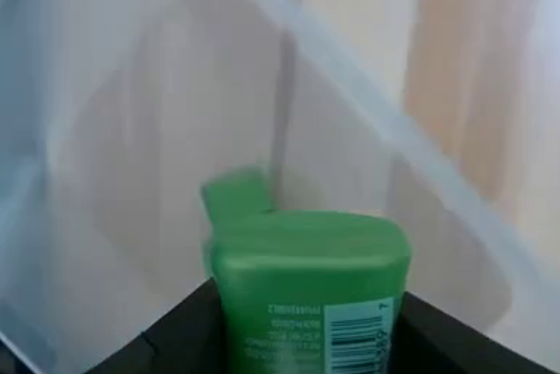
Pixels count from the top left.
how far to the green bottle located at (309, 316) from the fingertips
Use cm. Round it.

3 cm.

